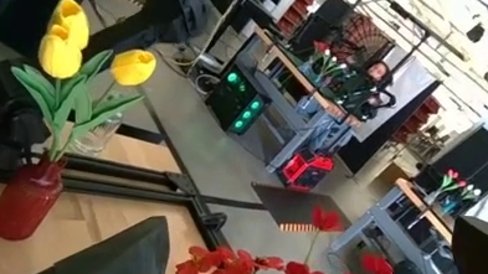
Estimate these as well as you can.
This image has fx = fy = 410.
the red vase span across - 5.8 centimetres
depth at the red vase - 49.4 centimetres
